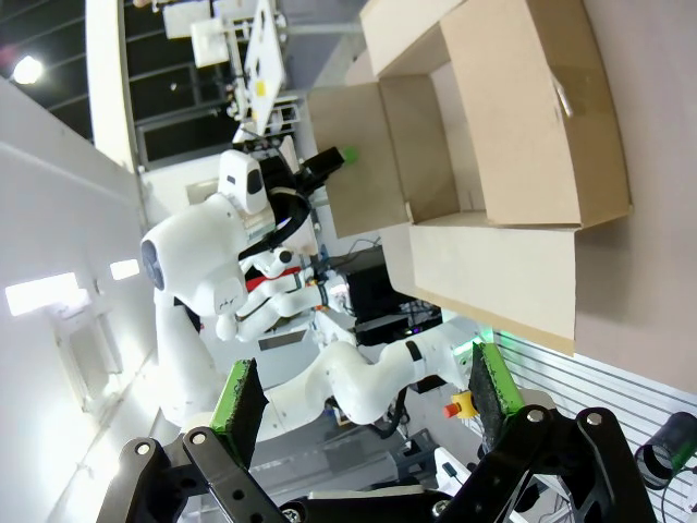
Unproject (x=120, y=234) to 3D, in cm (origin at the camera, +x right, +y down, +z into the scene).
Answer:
(-234.2, -37.7, 361.6)

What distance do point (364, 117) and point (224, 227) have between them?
0.285 m

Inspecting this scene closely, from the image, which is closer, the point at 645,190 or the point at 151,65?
the point at 645,190

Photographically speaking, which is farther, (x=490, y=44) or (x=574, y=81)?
(x=490, y=44)

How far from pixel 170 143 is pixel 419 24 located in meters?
5.443

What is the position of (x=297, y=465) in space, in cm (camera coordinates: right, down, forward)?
(-55.7, 212.8, 399.4)

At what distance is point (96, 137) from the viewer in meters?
4.079

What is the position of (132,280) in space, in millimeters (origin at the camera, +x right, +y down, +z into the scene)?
(-2214, 92, 3667)

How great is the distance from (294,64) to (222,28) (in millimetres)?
967

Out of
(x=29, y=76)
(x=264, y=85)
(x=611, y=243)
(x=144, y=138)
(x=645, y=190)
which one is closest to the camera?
(x=645, y=190)

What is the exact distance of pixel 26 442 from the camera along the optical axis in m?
1.205

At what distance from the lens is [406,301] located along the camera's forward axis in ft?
7.050

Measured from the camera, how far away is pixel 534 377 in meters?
0.786

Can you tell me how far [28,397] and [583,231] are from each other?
210.1 cm

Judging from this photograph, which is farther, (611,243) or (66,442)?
(66,442)

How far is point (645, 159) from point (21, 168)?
280.4 cm

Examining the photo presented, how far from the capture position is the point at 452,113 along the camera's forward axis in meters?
0.605

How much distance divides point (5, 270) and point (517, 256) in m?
2.191

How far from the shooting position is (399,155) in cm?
61.9

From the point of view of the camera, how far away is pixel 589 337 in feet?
1.478

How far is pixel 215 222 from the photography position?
481mm

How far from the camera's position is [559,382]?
712mm

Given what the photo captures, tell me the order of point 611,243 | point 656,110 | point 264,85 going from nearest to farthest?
point 656,110
point 611,243
point 264,85
